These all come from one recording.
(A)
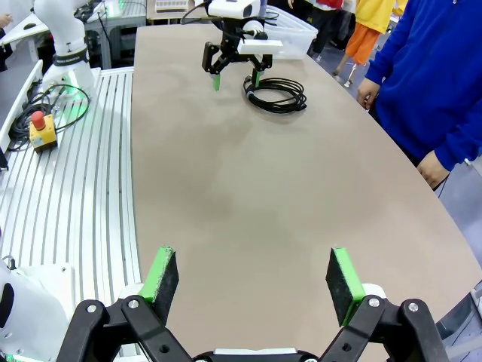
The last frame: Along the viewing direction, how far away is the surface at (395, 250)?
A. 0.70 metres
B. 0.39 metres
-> B
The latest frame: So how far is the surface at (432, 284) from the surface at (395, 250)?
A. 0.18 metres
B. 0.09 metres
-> B
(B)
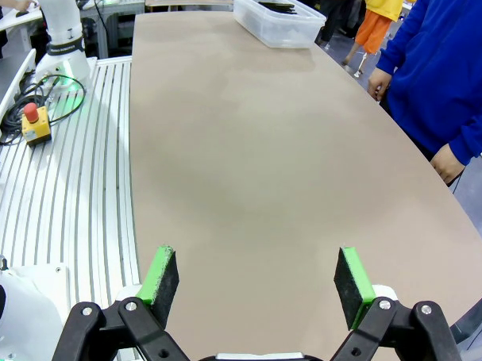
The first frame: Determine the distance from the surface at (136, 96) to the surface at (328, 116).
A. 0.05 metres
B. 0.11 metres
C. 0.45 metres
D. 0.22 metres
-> C
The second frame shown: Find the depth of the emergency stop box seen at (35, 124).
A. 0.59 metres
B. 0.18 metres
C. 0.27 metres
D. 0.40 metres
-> A
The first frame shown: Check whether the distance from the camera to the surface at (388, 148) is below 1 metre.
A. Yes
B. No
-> A
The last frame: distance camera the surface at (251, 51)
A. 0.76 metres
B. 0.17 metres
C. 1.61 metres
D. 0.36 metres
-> A
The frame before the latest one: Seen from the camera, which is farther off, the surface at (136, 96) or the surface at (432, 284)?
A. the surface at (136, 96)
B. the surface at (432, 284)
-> A
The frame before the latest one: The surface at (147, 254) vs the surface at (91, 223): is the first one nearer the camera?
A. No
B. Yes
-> B
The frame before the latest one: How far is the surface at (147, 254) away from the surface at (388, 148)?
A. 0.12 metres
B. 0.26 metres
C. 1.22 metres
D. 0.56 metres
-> D
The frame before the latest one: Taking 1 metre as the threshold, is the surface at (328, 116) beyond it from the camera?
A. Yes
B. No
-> B
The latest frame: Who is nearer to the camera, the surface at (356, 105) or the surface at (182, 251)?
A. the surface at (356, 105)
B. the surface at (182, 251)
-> B
